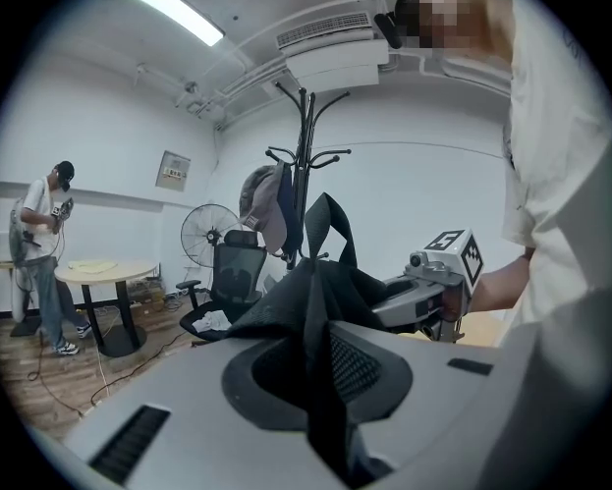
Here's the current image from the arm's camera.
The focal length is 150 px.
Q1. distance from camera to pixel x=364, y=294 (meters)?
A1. ~0.15 m

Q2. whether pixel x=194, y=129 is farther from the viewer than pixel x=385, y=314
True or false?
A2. True

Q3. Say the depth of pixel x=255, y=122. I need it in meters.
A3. ~1.92 m

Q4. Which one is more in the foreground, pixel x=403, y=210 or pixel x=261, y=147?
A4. Pixel x=403, y=210

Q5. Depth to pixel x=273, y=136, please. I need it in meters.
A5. ~1.76 m

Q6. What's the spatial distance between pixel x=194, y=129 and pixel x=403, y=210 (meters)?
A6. ~3.32 m

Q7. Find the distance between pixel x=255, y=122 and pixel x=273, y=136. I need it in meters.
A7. ~0.61 m

